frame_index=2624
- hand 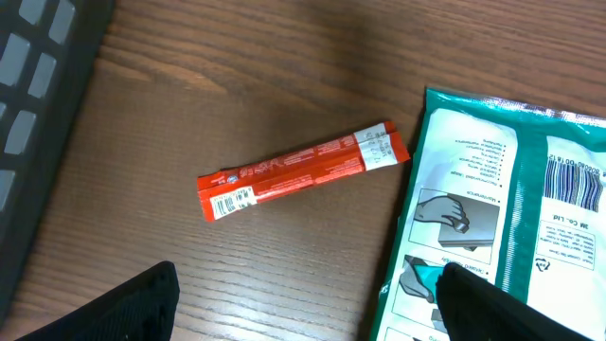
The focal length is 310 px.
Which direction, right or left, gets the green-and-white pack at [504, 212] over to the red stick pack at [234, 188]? left
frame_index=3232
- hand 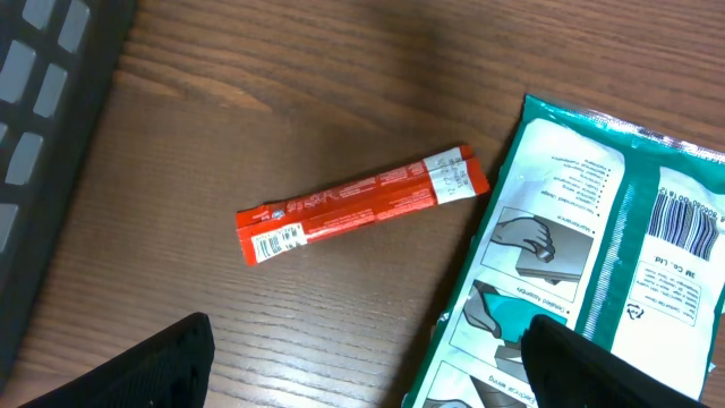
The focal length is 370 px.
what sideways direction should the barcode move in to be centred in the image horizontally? left
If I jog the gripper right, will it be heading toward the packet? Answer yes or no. No
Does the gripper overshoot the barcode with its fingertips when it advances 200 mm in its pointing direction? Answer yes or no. Yes
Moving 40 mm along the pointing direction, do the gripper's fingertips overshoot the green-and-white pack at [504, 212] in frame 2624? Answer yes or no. No
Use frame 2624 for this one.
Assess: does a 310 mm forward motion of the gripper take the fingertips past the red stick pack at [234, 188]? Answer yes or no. Yes
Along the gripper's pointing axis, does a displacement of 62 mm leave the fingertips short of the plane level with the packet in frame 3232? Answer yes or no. Yes
